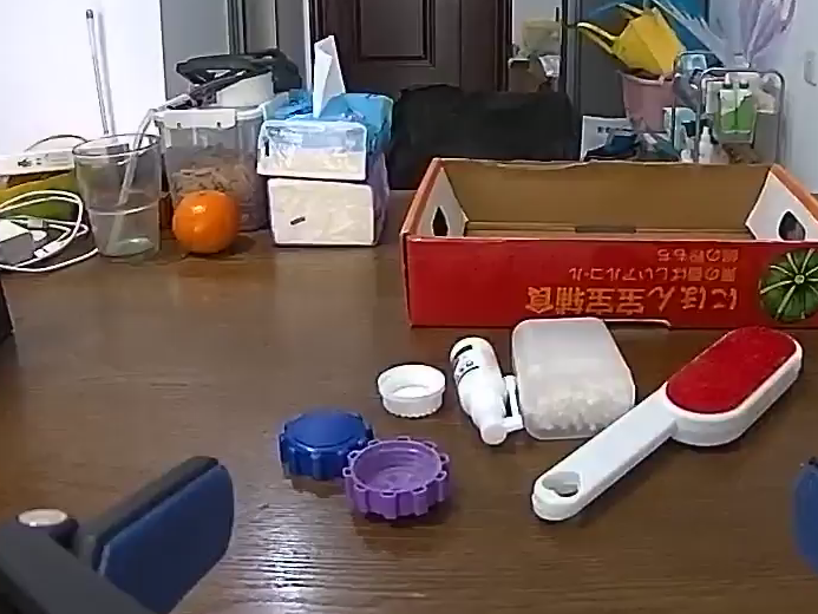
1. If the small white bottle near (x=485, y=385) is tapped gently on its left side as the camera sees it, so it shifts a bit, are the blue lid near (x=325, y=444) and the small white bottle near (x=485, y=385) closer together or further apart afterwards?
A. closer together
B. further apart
B
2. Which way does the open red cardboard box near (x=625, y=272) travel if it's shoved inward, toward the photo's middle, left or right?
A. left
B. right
A
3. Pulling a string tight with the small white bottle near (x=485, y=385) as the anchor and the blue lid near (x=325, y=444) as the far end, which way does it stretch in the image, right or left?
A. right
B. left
B
